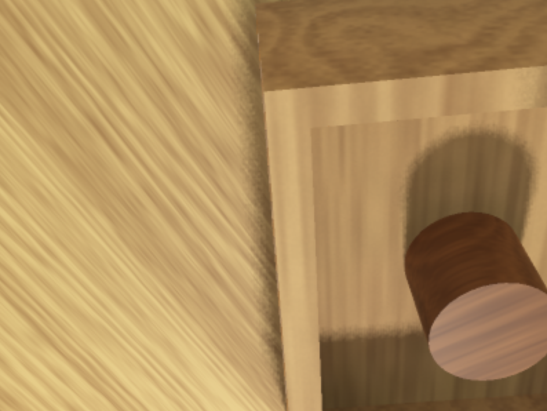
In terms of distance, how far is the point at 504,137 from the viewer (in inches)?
6.34

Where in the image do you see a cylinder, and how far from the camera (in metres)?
(480, 297), 0.151 metres

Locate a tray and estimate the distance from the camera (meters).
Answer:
[511,167], 0.165 meters

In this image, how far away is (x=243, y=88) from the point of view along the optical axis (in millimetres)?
155

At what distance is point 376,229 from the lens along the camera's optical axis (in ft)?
0.56

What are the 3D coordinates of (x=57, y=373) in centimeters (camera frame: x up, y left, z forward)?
(-4.5, 5.9, 19.6)

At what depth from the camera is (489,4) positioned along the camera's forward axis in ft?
0.44

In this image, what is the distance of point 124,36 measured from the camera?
0.483 ft

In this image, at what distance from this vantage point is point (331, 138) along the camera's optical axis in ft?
0.52

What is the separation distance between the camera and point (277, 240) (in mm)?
125

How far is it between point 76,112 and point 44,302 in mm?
54

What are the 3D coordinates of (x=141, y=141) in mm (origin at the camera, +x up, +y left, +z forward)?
(14, 29, 160)

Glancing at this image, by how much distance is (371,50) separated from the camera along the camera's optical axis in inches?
4.74
